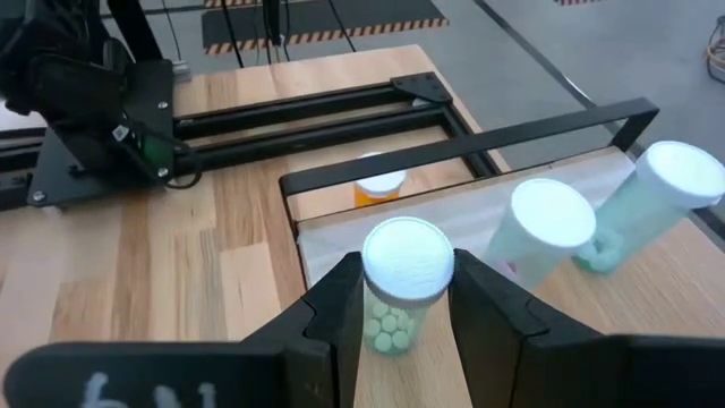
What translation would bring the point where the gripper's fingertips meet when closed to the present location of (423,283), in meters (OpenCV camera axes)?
(0.004, 0.001, -0.016)

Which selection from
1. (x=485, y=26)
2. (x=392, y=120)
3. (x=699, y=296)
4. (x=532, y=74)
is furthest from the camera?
(x=485, y=26)

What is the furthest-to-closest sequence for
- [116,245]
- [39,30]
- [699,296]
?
[116,245], [39,30], [699,296]

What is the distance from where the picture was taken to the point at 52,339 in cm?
27.9

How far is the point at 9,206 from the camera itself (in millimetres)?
344

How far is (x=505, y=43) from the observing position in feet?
7.039

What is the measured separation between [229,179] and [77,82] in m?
0.146

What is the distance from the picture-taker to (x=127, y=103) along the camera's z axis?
0.406 meters

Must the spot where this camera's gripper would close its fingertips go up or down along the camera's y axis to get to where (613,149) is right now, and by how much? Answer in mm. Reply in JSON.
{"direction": "up", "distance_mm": 52}

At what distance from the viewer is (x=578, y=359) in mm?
49

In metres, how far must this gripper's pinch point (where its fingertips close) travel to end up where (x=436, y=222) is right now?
0.074

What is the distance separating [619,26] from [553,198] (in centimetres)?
290.6

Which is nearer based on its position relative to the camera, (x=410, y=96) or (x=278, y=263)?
(x=278, y=263)

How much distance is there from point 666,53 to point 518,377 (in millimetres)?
2850

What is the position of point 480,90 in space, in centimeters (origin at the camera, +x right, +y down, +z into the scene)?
(57.7, -58.9, 186.1)

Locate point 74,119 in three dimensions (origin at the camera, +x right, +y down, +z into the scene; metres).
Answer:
(-0.242, -0.071, 0.299)

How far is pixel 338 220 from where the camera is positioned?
0.175 meters

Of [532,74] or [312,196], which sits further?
[532,74]

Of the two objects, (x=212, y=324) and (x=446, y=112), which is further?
(x=446, y=112)

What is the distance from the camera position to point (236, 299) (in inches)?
11.98

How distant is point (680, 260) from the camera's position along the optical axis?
173mm

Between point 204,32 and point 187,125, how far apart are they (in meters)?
2.070

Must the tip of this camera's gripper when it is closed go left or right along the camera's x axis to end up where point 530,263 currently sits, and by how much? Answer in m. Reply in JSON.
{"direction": "right", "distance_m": 0.044}

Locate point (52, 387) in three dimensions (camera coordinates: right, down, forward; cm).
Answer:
(-3.1, 1.8, 3.6)

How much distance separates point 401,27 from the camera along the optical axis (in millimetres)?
2217

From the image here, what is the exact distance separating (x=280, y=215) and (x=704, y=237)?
306 millimetres

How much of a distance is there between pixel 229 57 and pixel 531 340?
2234mm
